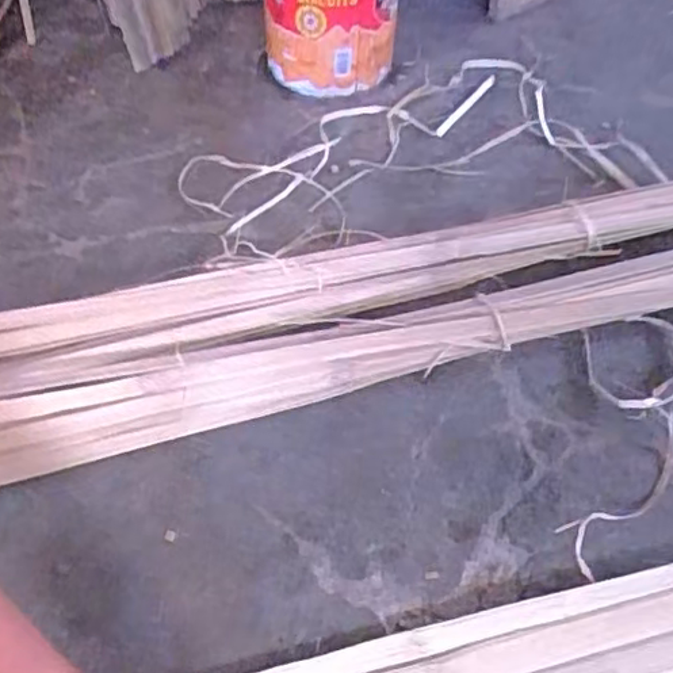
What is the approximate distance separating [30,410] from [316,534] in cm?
24.5

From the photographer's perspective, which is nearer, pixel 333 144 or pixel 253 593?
pixel 253 593

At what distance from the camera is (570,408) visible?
648 millimetres

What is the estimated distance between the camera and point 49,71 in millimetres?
981

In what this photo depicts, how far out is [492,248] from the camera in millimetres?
708

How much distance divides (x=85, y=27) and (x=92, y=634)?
2.669 ft

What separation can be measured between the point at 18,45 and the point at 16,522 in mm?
683

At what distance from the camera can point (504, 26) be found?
3.402ft

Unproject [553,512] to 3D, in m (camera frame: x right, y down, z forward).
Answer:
(0.168, 0.138, 0.593)

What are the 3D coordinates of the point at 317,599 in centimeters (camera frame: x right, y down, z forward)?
(-1.4, 19.2, 54.0)

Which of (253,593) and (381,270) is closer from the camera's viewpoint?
(253,593)

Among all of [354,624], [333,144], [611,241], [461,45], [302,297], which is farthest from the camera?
[461,45]

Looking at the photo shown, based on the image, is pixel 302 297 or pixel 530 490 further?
pixel 302 297

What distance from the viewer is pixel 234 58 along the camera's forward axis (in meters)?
0.99

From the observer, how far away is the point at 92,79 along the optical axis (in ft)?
3.17

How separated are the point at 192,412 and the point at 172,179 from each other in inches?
12.42

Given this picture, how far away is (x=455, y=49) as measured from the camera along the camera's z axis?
107.8 cm

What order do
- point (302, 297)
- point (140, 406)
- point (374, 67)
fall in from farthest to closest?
1. point (374, 67)
2. point (302, 297)
3. point (140, 406)

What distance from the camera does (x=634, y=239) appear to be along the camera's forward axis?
75.9cm

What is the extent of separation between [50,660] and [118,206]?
1.768 feet

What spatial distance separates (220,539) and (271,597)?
0.06 metres

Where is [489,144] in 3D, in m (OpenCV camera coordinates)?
(0.157, -0.197, 0.822)

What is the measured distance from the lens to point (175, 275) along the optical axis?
66.3 centimetres
